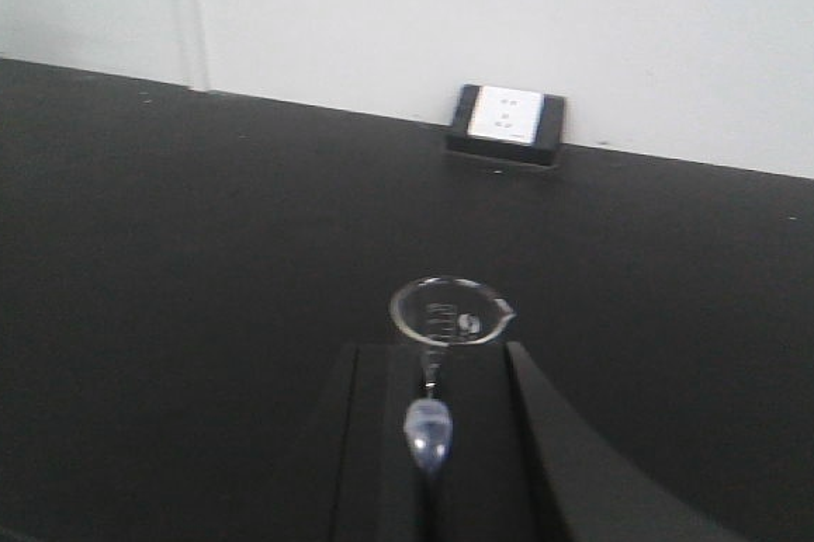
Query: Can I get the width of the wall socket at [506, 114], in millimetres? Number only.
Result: 86
